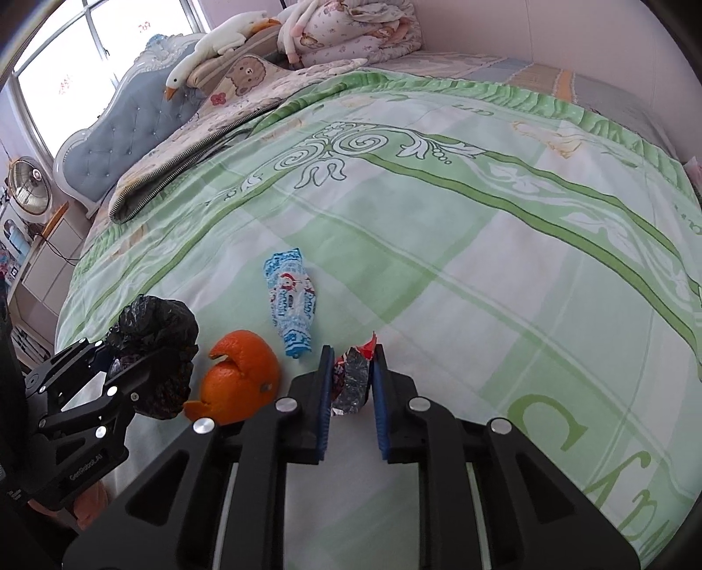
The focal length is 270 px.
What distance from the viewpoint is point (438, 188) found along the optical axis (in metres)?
0.212

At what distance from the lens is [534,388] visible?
4.00 inches

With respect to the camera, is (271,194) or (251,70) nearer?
(271,194)

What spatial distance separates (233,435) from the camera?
0.230 feet

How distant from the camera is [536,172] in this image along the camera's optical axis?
0.651 ft

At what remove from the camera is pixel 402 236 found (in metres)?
0.187

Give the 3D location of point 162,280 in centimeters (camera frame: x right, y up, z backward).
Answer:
(-20.8, 0.5, -24.1)

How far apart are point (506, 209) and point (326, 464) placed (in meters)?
0.206

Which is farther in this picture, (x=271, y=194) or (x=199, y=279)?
(x=271, y=194)

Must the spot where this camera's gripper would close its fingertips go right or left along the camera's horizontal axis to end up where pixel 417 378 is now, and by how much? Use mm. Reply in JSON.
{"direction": "right", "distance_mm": 30}

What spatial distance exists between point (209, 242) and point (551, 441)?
318 mm

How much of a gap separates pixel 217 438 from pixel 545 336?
0.498 ft

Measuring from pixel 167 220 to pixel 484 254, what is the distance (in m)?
0.423

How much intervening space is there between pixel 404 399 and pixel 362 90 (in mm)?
673

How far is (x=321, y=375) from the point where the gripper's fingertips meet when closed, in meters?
0.035

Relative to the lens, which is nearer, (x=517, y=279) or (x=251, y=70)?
(x=517, y=279)

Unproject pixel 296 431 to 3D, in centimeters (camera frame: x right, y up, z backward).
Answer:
(-1.7, -4.3, -7.0)

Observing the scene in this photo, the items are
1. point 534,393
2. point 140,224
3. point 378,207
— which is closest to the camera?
point 534,393

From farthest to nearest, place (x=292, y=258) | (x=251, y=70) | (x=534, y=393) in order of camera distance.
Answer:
1. (x=251, y=70)
2. (x=292, y=258)
3. (x=534, y=393)

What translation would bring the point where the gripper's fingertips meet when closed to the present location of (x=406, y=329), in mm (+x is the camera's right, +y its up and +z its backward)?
(28, 13, -12)

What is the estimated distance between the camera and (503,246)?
0.158 metres

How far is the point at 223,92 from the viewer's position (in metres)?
0.965

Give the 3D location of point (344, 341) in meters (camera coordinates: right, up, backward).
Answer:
(-0.005, -0.031, -0.146)

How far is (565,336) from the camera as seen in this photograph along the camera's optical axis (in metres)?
0.110

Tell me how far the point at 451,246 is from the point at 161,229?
0.386 metres

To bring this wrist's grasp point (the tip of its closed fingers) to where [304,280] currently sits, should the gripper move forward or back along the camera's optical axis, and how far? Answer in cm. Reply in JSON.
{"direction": "forward", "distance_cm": 3.9}

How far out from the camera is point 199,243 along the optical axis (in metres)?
0.259
